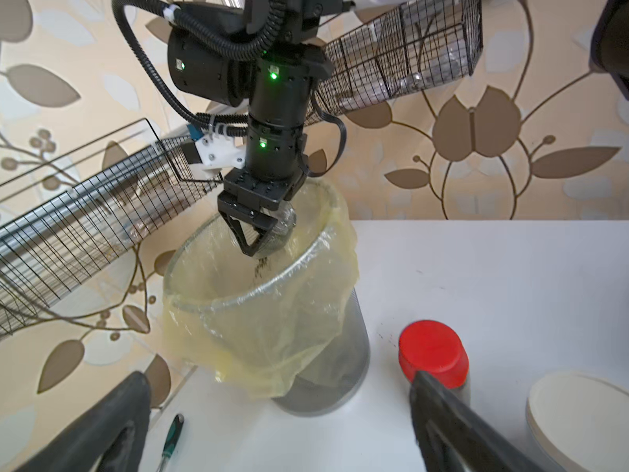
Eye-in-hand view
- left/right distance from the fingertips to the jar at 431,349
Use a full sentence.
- The left-right offset of the jar at 431,349 with respect to the end effector is 168 mm right.
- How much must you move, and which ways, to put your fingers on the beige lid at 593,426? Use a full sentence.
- For the jaws to reach the beige lid at 593,426, they need to travel 243 mm right, 128 mm down and 57 mm forward.
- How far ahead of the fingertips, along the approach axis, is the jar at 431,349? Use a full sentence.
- The forward distance from the fingertips along the gripper's axis to the jar at 431,349 is 145 mm.
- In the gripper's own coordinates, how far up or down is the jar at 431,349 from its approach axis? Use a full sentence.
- The gripper's vertical error to the jar at 431,349, expressed in its own frame, is 150 mm down.
